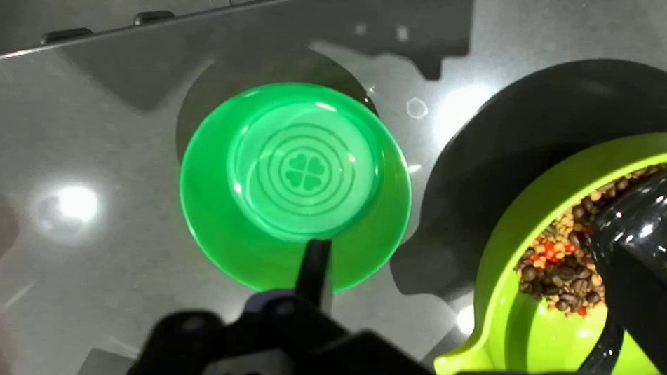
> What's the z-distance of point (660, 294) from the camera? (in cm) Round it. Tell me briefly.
The depth of point (660, 294) is 12 cm.
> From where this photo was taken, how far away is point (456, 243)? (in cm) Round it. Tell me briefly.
The distance from the camera to point (456, 243) is 33 cm.
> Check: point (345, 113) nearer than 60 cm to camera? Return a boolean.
True
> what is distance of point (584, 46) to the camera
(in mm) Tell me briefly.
Point (584, 46) has a depth from the camera of 281 mm.
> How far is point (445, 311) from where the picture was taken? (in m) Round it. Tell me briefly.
In camera coordinates, point (445, 311) has a depth of 0.35 m.
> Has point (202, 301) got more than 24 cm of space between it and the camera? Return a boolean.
True
